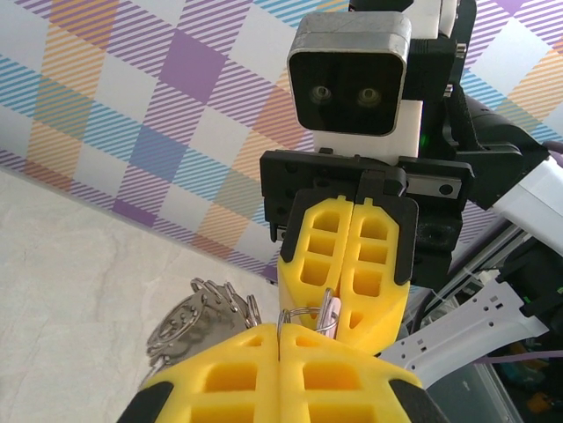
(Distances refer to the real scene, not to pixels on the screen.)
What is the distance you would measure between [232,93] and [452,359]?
1.669ft

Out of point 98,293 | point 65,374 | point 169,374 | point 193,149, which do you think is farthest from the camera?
point 193,149

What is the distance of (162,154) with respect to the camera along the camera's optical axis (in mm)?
650

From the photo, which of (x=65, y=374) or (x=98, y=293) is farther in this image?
(x=98, y=293)

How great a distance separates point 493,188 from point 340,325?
0.576 feet

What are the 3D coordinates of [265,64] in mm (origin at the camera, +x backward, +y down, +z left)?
(-562, -241, 18)

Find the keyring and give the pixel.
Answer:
(189,322)

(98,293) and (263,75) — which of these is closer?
(98,293)

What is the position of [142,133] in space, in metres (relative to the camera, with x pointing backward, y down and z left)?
(-0.629, -0.144, 0.244)

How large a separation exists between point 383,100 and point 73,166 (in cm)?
69.4

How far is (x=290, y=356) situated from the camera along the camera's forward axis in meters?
0.072

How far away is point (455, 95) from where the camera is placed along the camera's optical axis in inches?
8.39

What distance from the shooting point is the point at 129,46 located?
1.801 feet

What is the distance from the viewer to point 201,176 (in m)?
0.675

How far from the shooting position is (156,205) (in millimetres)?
712

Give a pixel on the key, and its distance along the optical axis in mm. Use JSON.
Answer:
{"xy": [331, 310], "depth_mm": 116}

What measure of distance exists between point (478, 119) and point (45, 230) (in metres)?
0.601

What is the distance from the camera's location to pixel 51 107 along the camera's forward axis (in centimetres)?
60.4

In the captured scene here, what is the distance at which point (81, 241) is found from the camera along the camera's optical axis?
1.852ft
